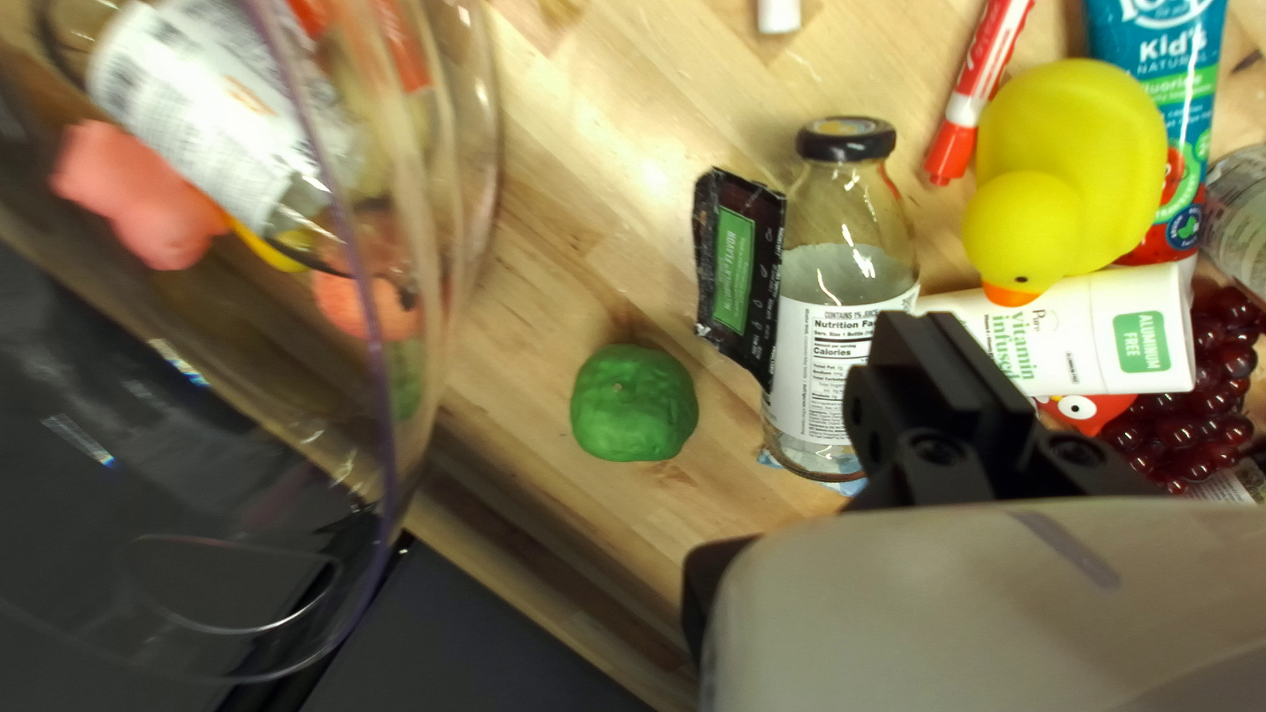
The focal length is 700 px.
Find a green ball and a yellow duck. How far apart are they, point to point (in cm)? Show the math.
Green ball: pixel (633, 401), depth ≈ 37.8 cm
Yellow duck: pixel (1069, 169), depth ≈ 27.6 cm
Offset in the image plane ≈ 19.7 cm
Depth offset = 37.8 - 27.6 = 10.2 cm
Distance = √(offset in the image plane² + depth offset²) = √(19.7² + 10.2²) = 22.2 cm
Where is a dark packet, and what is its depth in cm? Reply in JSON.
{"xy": [738, 267], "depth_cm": 33.7}
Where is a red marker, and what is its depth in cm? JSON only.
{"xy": [974, 89], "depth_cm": 30.1}
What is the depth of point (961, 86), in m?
0.30
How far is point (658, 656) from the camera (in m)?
0.59
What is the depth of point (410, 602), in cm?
57.1
